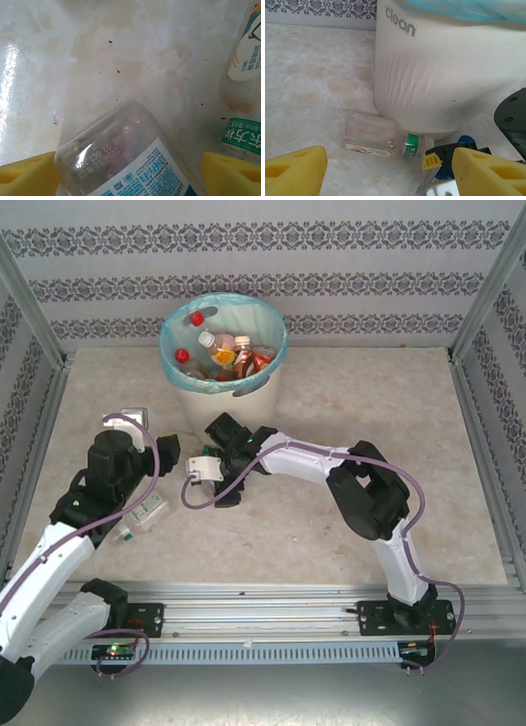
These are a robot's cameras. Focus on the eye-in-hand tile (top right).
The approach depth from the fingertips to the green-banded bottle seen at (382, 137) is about 166 millimetres.
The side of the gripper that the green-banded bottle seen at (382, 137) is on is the left.
